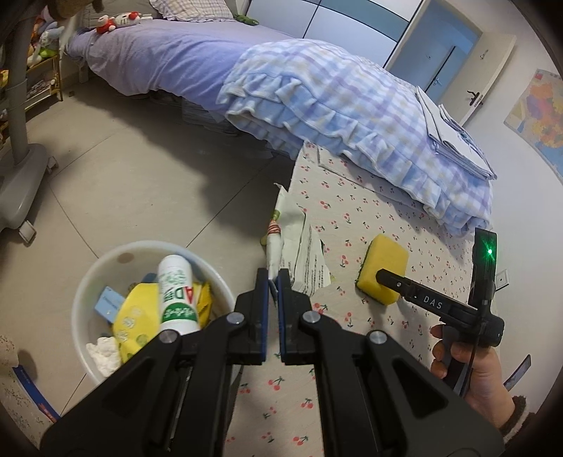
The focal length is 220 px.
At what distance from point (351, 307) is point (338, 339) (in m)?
0.203

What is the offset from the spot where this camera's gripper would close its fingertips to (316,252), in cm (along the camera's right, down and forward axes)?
(3.4, -1.1, 3.0)

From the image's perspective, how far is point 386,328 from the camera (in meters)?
0.235

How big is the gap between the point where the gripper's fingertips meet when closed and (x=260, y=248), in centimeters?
48.0

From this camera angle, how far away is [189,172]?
67.3 centimetres

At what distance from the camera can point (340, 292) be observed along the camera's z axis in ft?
0.808

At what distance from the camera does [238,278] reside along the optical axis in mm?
536

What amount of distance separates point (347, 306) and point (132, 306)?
0.782 ft

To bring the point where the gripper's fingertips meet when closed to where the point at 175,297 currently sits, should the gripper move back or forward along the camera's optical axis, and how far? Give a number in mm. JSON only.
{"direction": "forward", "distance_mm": 36}

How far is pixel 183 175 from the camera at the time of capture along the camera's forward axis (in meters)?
0.656

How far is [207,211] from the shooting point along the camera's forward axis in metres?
0.613

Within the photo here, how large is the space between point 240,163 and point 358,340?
0.765 meters

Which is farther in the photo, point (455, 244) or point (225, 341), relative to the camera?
point (455, 244)

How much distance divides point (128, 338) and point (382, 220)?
40.9 centimetres

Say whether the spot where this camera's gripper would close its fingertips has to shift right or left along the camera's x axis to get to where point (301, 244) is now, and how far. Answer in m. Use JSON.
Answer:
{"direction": "right", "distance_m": 0.020}

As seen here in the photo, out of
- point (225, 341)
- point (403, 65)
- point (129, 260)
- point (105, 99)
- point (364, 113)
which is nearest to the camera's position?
point (225, 341)

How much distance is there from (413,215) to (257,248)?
1.361ft

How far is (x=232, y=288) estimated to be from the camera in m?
0.517

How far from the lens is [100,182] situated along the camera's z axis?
1.736 ft

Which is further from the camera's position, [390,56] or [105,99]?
[390,56]

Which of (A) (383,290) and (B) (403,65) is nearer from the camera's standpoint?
(A) (383,290)

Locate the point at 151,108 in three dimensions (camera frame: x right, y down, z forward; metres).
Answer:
(-0.575, -0.534, 0.803)

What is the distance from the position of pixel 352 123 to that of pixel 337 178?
11.4 cm

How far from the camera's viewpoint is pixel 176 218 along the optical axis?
22.32 inches

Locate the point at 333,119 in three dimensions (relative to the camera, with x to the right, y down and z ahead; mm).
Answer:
(115, -194, 370)

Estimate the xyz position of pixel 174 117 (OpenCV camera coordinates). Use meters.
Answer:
(-0.432, -0.456, 0.805)

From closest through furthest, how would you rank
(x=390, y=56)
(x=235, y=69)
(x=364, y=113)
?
(x=364, y=113) → (x=235, y=69) → (x=390, y=56)
